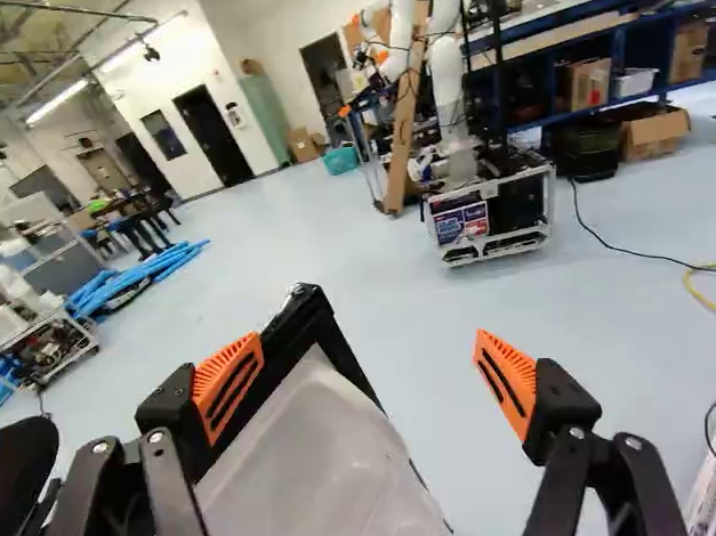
**Question:** What's the spatial distance between point (x=505, y=367) and point (x=404, y=189)?
[A] 2.4 meters
[B] 5.2 meters
**Answer:** A

**Question:** Say the depth of point (x=404, y=189).
[A] 2.4 meters
[B] 1.6 meters
**Answer:** A

**Question:** Which is nearest the camera out of point (x=204, y=38) and point (x=227, y=279)?
[A] point (x=227, y=279)
[B] point (x=204, y=38)
**Answer:** A

